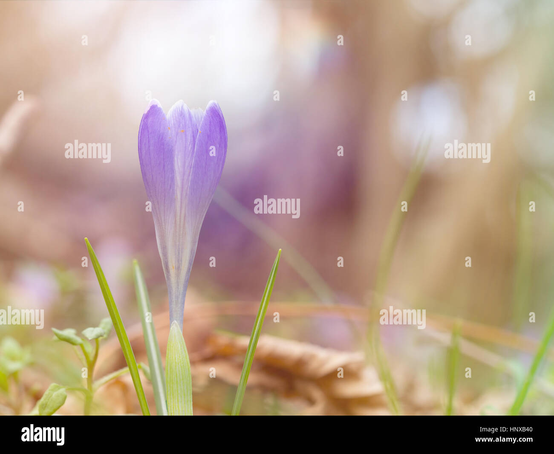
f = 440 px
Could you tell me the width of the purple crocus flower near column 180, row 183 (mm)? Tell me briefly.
Around 18mm across.
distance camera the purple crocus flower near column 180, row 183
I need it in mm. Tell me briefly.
Looks like 105mm.
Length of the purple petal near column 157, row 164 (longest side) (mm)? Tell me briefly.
Estimated 34mm.
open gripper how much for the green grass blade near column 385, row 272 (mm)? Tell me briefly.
About 3mm.
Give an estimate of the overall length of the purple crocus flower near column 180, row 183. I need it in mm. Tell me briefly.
Best guess, 53mm.
